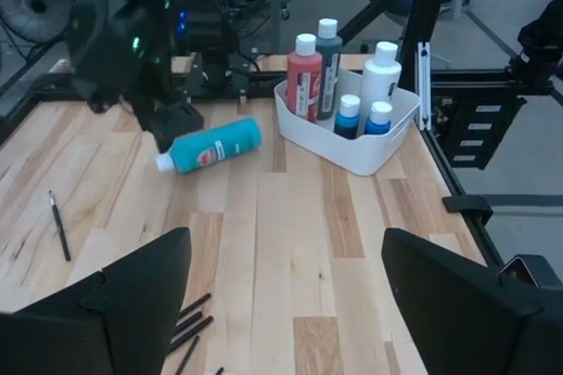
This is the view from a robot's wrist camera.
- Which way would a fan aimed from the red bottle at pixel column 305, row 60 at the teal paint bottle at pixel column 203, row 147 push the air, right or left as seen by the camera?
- left
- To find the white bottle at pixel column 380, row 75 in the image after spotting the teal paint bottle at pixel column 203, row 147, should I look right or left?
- right
